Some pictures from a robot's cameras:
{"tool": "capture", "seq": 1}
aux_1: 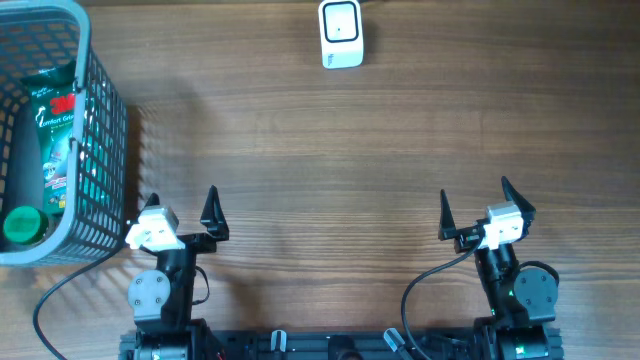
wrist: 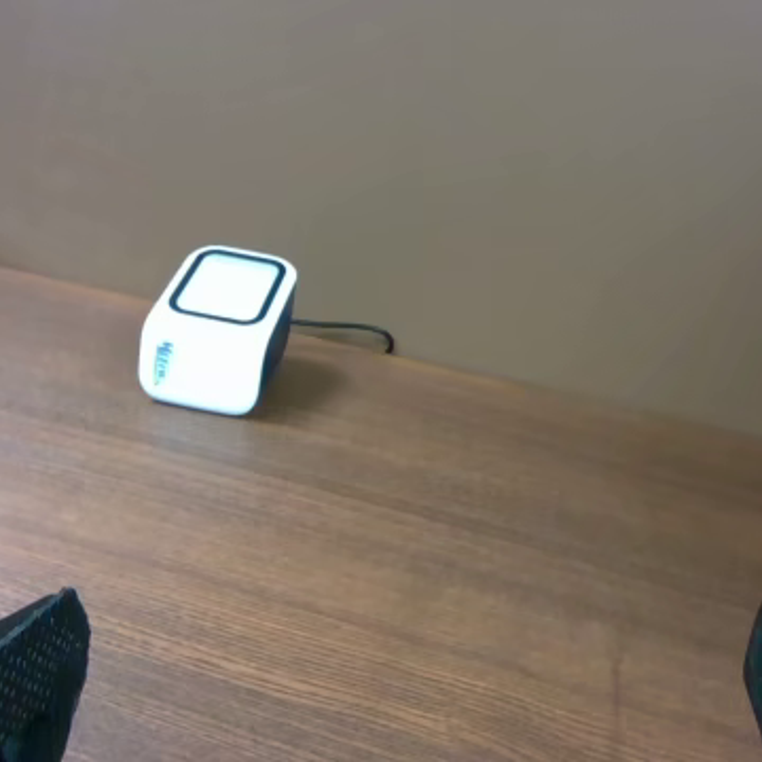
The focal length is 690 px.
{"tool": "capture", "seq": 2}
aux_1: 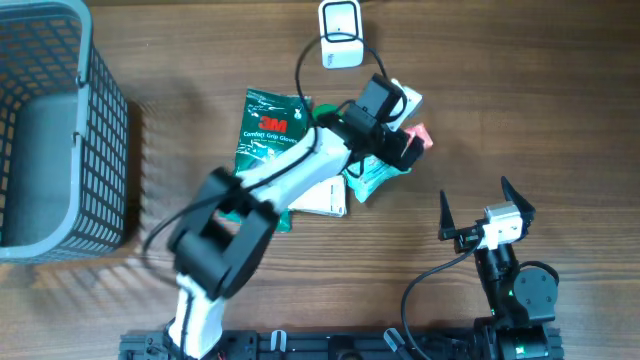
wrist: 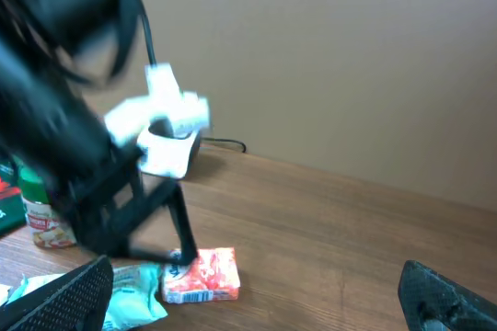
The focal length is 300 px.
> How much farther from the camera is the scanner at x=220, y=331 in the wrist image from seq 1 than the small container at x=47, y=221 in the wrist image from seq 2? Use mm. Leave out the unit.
179
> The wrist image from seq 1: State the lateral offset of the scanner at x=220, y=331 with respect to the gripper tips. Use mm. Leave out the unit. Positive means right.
-140
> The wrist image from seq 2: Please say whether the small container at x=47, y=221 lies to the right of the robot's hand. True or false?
False
